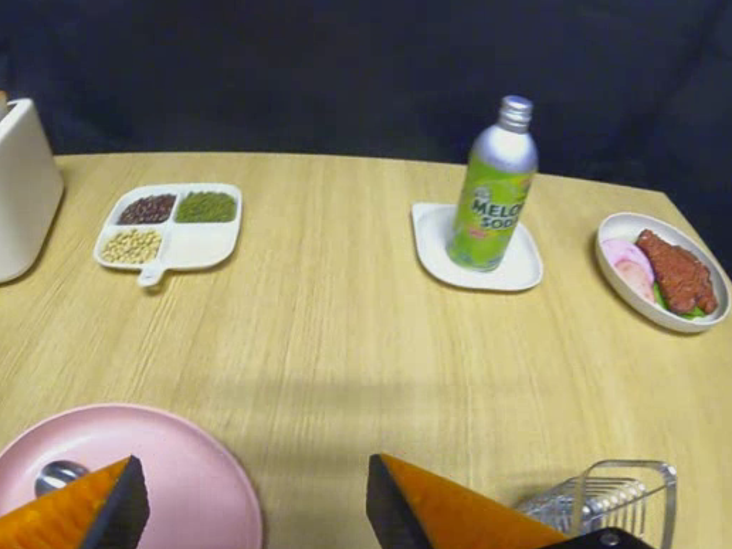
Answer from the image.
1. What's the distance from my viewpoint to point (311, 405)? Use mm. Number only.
359
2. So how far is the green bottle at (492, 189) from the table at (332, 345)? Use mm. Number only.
219
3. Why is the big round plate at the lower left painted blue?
That plate is actually pink, not blue.
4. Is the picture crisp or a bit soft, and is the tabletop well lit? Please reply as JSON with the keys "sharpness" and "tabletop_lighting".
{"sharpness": "a bit soft", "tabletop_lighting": "well lit"}
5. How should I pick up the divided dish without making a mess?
Keep it level and lift it slowly so the loose beans or grains don't spill out.
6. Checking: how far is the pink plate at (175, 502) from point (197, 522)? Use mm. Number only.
24
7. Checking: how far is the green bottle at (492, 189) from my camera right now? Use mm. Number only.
415
